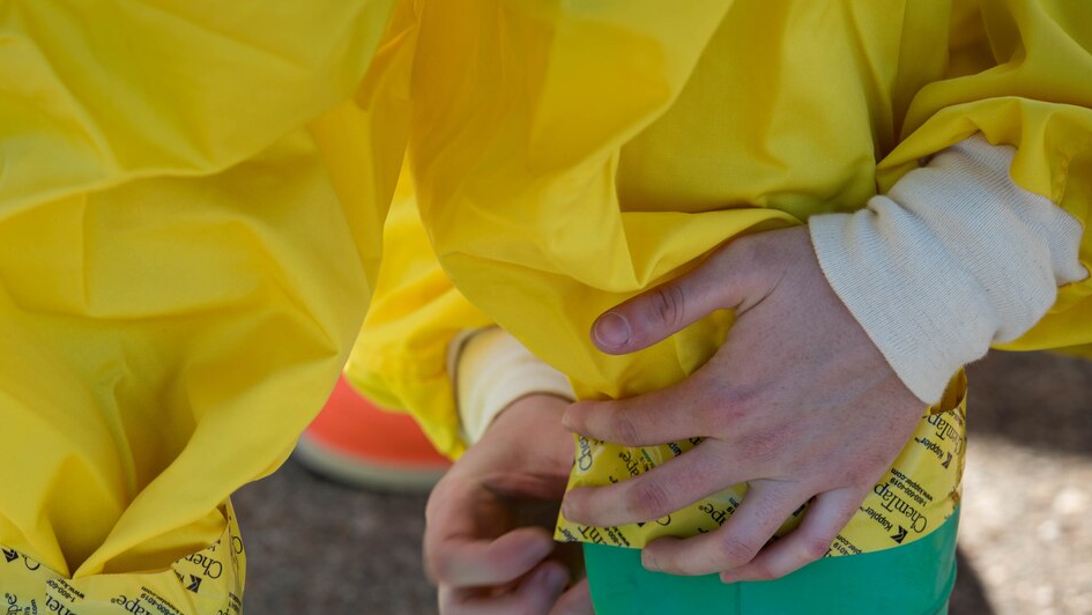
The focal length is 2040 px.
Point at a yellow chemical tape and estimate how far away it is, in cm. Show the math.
Position in the image: (866, 532)
Opposite edges: (561, 517), (960, 480)
Apparent span = √((960 - 561)² + (517 - 480)²) = 401 px
Actual span ≈ 15.6 cm
Depth = focal length · actual span / apparent span = 2040 · 15.6 / 401 = 79.4 cm
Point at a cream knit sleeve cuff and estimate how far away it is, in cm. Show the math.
Position in the image: (950, 262)
Opposite edges: (849, 309), (1063, 210)
Apparent span = √((1063 - 849)² + (309 - 210)²) = 236 px
Actual span ≈ 8.5 cm
Depth = focal length · actual span / apparent span = 2040 · 8.5 / 236 = 73.5 cm
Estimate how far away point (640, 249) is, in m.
0.730
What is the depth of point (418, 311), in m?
0.959
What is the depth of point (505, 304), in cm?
76.6
